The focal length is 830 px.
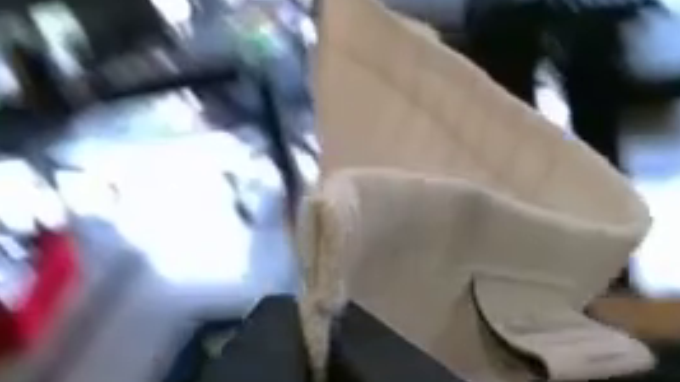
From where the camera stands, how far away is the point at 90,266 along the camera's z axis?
325.7 centimetres

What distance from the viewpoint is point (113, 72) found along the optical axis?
254.2cm

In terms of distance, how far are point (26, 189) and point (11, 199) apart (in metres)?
0.08

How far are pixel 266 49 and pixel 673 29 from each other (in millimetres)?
1399

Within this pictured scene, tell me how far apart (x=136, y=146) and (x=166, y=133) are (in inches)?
6.18

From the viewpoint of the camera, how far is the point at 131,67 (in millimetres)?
2525

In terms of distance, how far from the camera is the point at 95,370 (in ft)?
8.54

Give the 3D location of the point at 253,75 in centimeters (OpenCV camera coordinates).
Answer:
(-25.9, -33.7, 239.2)

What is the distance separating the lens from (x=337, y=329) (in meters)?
0.09

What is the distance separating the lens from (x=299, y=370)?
0.08 metres

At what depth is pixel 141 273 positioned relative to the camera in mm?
3131

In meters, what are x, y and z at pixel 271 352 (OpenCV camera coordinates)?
(-0.007, 0.017, 0.085)

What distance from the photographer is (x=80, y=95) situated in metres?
2.57

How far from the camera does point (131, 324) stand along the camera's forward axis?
9.255ft

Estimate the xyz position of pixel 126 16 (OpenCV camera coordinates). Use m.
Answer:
(-0.719, -0.583, 2.688)

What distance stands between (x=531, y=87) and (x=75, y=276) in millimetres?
2789
